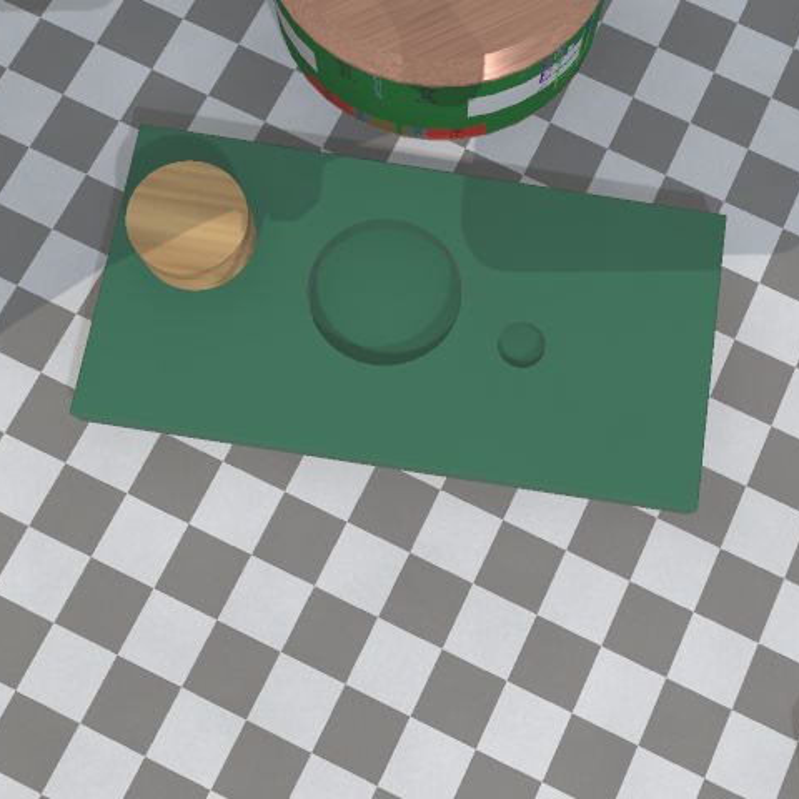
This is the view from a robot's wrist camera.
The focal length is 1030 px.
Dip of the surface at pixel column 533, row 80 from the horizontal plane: 90 deg
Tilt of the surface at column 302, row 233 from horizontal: 0 deg
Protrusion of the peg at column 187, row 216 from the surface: 11 millimetres
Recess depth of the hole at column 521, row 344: 3 millimetres
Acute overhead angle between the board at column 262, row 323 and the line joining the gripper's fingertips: 8 deg
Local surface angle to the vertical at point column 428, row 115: 0 deg
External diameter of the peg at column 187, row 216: 28 millimetres
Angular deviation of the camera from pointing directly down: 13 deg
